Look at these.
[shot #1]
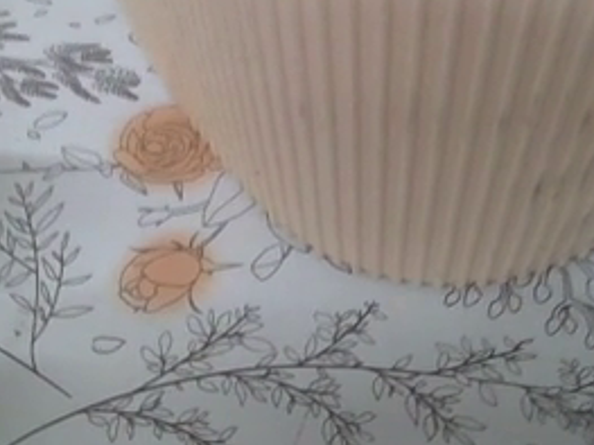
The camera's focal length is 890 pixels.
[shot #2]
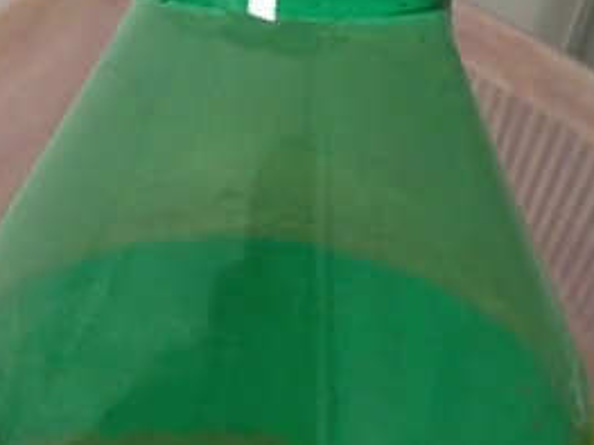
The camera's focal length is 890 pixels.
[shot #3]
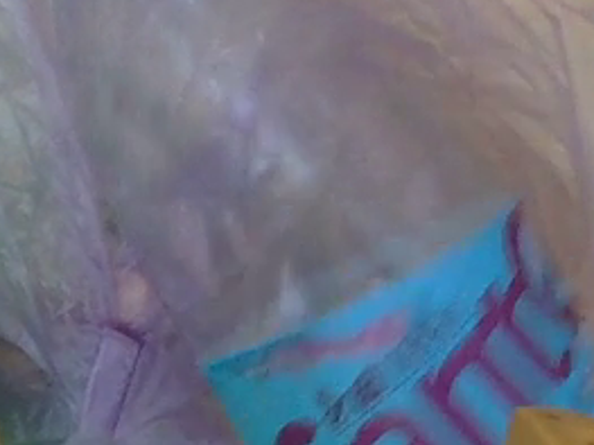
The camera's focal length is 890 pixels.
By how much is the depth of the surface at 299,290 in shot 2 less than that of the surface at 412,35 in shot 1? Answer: 2.7 inches
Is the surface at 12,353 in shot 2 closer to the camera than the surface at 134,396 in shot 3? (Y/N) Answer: Y
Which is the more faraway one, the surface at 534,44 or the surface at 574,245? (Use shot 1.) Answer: The surface at 574,245
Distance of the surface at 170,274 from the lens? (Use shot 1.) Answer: 8.1 inches
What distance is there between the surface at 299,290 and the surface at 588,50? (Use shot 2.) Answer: 21.8 inches
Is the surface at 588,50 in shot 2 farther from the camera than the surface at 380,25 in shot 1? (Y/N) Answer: Y
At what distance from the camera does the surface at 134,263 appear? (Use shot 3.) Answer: 7.7 inches
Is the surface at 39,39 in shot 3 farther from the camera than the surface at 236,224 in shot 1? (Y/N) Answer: N
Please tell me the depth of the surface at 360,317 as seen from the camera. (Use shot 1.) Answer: 7.8 inches
